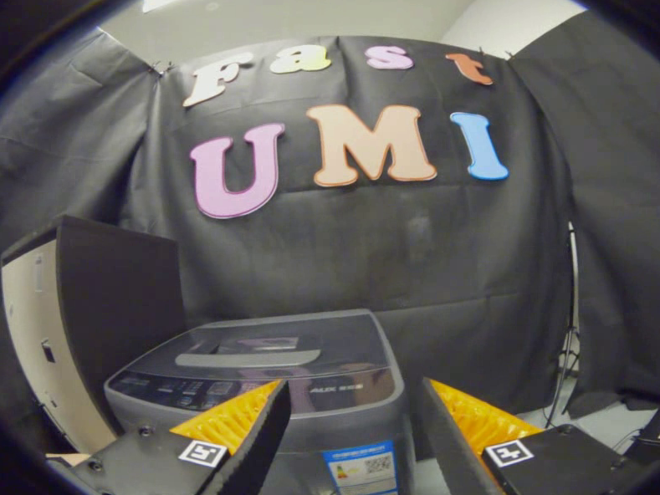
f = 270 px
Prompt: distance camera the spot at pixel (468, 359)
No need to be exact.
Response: approximately 57 cm

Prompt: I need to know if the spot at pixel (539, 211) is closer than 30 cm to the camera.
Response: no

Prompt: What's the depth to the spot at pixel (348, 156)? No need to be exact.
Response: approximately 63 cm

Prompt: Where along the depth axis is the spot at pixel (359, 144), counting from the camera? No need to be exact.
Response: approximately 62 cm

